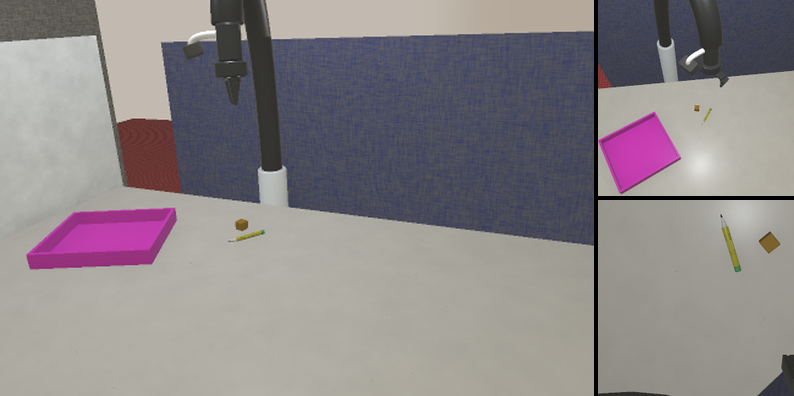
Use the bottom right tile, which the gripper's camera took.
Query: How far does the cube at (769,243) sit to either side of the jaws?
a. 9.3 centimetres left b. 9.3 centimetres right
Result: b
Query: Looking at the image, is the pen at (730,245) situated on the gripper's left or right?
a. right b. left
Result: a
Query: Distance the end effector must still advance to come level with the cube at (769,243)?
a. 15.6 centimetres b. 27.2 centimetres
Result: b
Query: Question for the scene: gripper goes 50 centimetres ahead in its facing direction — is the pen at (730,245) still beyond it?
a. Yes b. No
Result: b
